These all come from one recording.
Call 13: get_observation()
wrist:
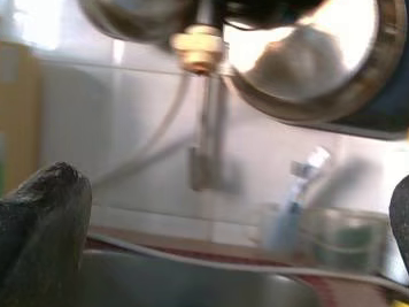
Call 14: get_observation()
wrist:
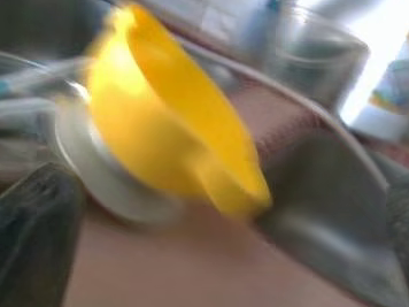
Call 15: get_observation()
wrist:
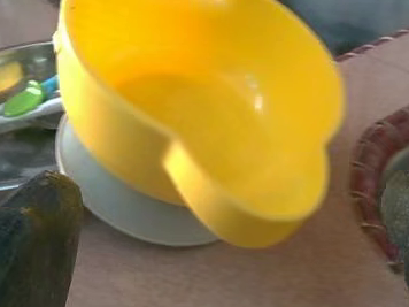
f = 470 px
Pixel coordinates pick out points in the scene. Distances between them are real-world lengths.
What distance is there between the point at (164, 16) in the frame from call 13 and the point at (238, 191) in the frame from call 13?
Roughly 11.6 inches.

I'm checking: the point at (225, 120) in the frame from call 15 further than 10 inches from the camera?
no

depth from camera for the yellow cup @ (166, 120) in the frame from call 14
It's 8.2 inches away.

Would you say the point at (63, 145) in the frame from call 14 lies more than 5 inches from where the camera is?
yes

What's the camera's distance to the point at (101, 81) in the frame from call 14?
About 9.0 inches from the camera.

